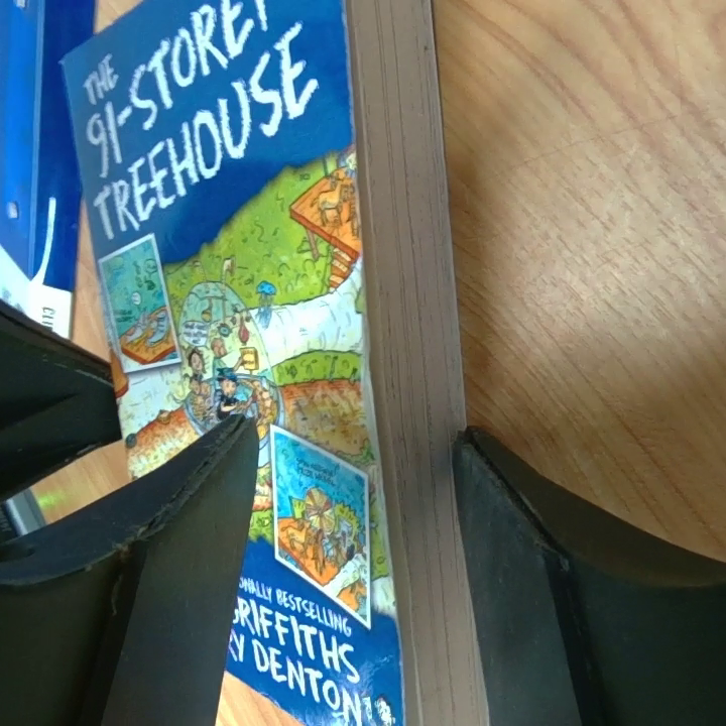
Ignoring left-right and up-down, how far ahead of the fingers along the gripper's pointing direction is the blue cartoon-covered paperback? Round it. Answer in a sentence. Along where the gripper points, the separation between its tips and the blue cartoon-covered paperback is 7 cm.
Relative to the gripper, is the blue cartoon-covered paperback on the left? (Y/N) Y.
